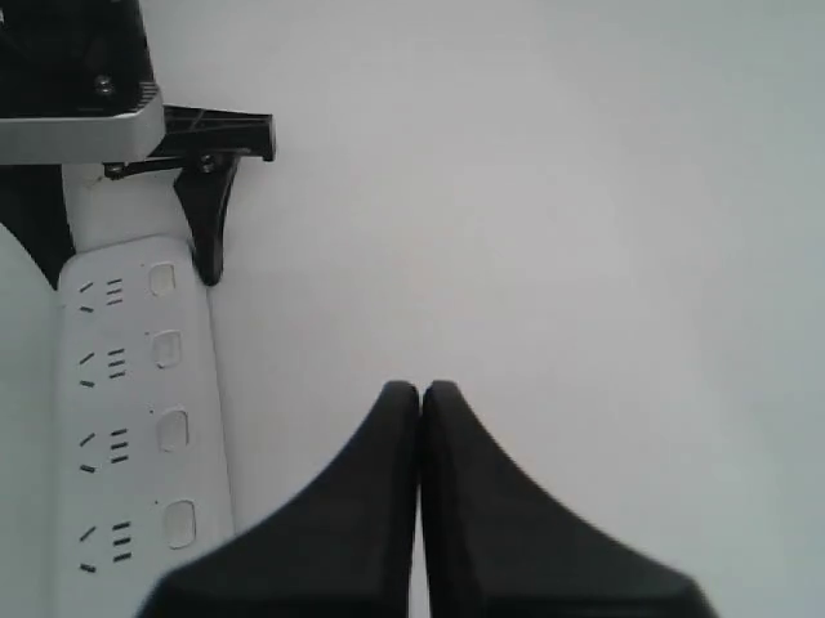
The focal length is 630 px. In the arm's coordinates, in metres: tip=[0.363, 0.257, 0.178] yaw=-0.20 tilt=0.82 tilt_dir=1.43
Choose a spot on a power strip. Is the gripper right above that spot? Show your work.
Power strip: pixel (128, 411)
Spot straight below the gripper: (432, 543)
Error right in the picture ≈ -0.141 m
Error up in the picture ≈ 0.055 m
Picture right, in the arm's axes = (cos(yaw), sin(yaw)) = (cos(-0.20), sin(-0.20)) = (0.980, -0.199)
Picture up, in the arm's axes = (-sin(yaw), cos(yaw)) = (0.199, 0.980)
Move = error right × picture right + error up × picture up = -0.141 × (0.980, -0.199) + 0.055 × (0.199, 0.980) = (-0.127, 0.082) m
New position = tip + move = (0.363, 0.257) + (-0.127, 0.082) = (0.236, 0.339) m
Distance to move = √((-0.127)² + 0.082²) = 0.151 m
Lined up (within 0.02 m)? 0.151 ≥ 0.02, so no
